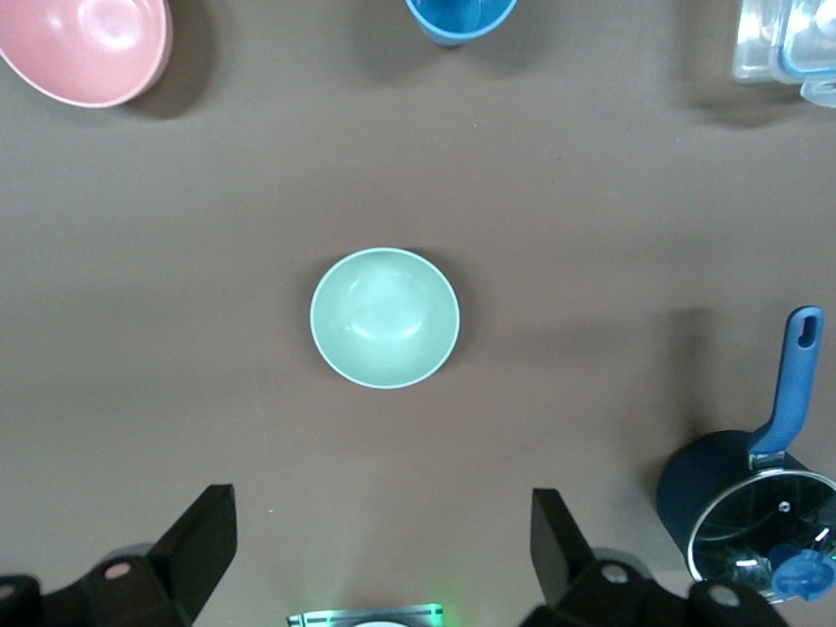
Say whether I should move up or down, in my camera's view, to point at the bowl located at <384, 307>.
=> up
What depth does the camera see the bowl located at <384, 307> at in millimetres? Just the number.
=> 503
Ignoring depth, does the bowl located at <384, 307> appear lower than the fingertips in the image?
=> no
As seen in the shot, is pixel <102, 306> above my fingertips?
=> yes
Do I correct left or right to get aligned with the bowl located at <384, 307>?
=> left
